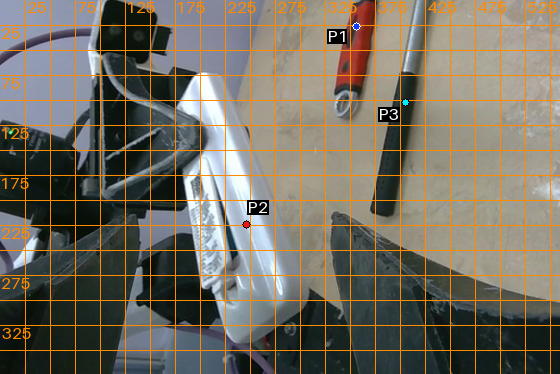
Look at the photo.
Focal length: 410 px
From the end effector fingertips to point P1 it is 355 millimeters.
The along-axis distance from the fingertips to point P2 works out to 11 millimeters.
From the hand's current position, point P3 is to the right.
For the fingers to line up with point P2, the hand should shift 6 millimeters right.
